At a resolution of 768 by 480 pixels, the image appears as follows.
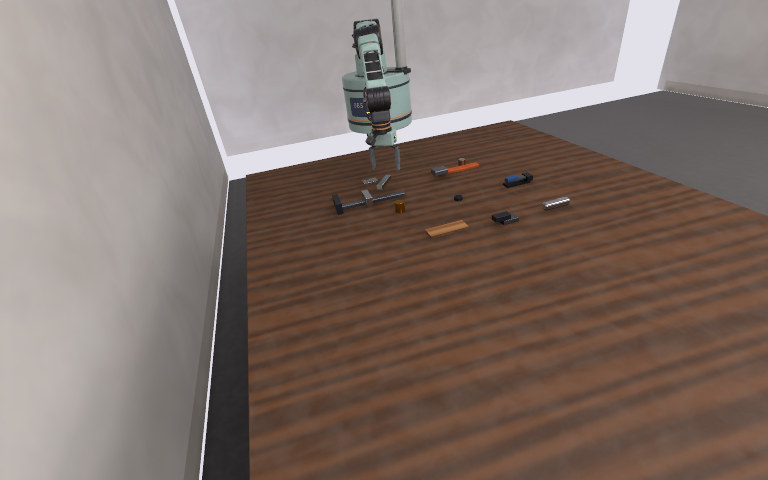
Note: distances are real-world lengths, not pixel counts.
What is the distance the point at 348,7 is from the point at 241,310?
360.5 cm

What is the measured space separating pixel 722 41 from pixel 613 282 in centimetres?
519.9

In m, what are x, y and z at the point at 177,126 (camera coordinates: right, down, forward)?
(-1.272, -0.699, 2.328)

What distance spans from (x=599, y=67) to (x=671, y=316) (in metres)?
5.980

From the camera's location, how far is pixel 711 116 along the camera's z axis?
3909mm

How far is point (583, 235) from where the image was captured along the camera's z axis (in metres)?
1.015

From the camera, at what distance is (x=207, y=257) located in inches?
87.69

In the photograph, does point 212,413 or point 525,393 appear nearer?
point 525,393

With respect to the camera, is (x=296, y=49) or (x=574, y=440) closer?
(x=574, y=440)

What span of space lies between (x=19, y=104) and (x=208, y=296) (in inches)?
51.54

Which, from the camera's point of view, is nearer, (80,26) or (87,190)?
(87,190)

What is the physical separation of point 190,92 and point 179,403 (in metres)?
2.587

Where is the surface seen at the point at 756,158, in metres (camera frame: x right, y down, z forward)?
(2.942, -0.644, 2.985)

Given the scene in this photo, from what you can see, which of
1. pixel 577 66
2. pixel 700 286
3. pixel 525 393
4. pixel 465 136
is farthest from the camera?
pixel 577 66

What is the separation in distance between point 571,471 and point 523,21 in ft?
18.021

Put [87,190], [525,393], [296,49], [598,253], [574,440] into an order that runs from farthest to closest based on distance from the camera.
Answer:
[296,49]
[87,190]
[598,253]
[525,393]
[574,440]

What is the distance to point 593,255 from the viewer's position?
3.074ft

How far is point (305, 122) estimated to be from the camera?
458.0cm

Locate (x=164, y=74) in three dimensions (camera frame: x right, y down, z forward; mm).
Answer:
(-1360, -1026, 2343)

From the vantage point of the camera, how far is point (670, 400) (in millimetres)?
602

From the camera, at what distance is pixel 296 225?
1.234m

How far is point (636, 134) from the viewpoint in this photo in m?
3.700

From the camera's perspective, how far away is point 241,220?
3.016 m
